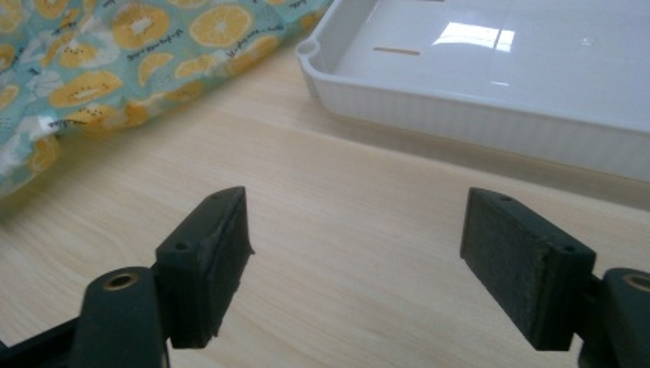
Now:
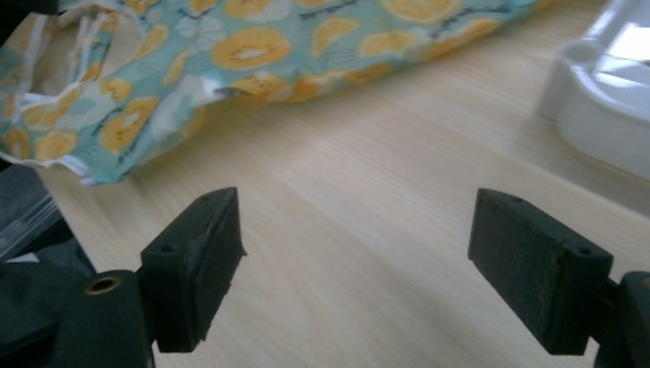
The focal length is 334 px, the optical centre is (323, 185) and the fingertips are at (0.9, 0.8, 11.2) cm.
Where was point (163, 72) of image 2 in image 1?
[15, 121]
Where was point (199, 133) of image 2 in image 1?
[55, 166]
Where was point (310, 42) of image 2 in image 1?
[137, 76]
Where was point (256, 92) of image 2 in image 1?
[89, 120]
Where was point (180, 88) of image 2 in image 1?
[18, 128]
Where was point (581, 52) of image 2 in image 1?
[304, 47]
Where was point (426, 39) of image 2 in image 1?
[226, 57]
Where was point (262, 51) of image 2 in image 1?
[97, 89]
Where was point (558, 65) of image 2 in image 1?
[297, 58]
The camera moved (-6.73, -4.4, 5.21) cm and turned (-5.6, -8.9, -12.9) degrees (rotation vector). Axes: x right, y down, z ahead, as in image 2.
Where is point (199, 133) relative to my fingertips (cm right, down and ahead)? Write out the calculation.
Match in image 1: (55, 166)
Lens distortion: small
Without the rotation = (55, 166) rotated by (5.6, 8.9, 12.9) degrees = (140, 88)
Shift in x = 140 - 199 = -59 px
Pixels from centre = 140 - 323 = -183 px
Depth = (focal length · move right - pixels from centre · move ahead) / shift = (334 · (-6.73) - (-183) · 5.21) / (-59) = (-2247.82 - (-953.43)) / (-59) = -1294.39 / (-59) = 21.9 cm
Right of the camera = (x - centre x) · depth / focal length = (199 - 323) · 21.9 / 334 = -8.1 cm
Down from the camera = (y - centre y) · depth / focal length = (133 - 185) · 21.9 / 334 = -3.4 cm
From the fingertips = (right, down, depth) - fingertips = (-8.1, -3.4, 21.9) - (0.9, 0.8, 11.2) = (-9.0, -4.2, 10.7) cm
Between the fingers? no
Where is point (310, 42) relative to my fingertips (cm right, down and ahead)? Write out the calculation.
Match in image 1: (137, 76)
Lens distortion: small
Without the rotation = (137, 76) rotated by (5.6, 8.9, 12.9) degrees = (225, 15)
Shift in x = 225 - 310 = -85 px
Pixels from centre = 225 - 323 = -98 px
Depth = (focal length · move right - pixels from centre · move ahead) / shift = (334 · (-6.73) - (-98) · 5.21) / (-85) = (-2247.82 - (-510.58)) / (-85) = -1737.24 / (-85) = 20.4 cm
Right of the camera = (x - centre x) · depth / focal length = (310 - 323) · 20.4 / 334 = -0.8 cm
Down from the camera = (y - centre y) · depth / focal length = (42 - 185) · 20.4 / 334 = -8.7 cm
From the fingertips = (right, down, depth) - fingertips = (-0.8, -8.7, 20.4) - (0.9, 0.8, 11.2) = (-1.7, -9.5, 9.2) cm
Between the fingers? no
